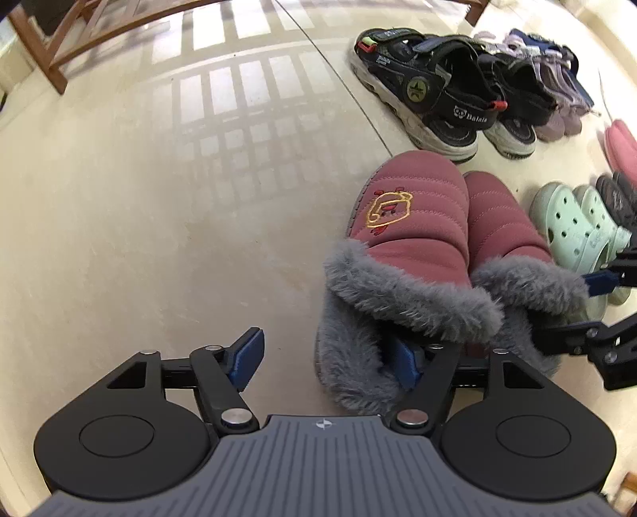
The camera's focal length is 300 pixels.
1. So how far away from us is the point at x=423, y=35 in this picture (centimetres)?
24.3cm
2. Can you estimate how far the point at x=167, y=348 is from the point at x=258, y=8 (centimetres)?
44.0cm
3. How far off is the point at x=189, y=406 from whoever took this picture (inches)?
7.5in
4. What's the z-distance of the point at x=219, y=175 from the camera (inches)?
9.5in
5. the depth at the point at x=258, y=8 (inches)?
11.9in
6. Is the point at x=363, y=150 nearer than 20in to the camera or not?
yes
